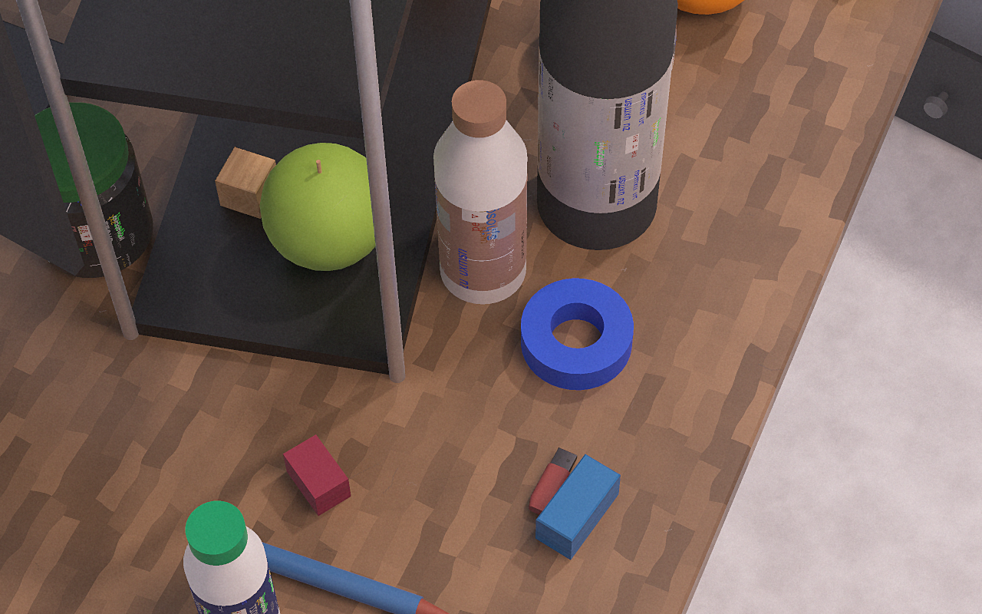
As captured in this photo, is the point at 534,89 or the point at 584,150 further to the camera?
the point at 534,89

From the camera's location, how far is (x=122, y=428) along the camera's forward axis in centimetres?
115.8

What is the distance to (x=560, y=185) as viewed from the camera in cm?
118.0

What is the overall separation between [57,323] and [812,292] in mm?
461

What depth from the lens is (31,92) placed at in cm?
128.4

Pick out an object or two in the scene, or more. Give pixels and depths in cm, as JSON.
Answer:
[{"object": "block", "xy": [317, 475], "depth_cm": 111.6}, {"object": "cube", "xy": [243, 181], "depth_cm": 120.3}]

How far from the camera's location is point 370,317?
1182mm

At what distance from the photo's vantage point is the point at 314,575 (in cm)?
109.2

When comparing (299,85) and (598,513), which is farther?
(598,513)

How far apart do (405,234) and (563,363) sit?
0.136m

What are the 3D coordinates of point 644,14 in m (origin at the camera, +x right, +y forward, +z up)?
(0.083, 1.057, 0.157)

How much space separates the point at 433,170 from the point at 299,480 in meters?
0.232

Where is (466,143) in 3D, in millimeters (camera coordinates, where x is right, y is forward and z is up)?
(-14, 1088, 91)

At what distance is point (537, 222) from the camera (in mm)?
1234

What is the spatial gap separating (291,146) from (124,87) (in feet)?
0.901

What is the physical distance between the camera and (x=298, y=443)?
115.1cm

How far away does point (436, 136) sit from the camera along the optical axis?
4.117 ft

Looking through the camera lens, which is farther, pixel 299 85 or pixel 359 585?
pixel 359 585
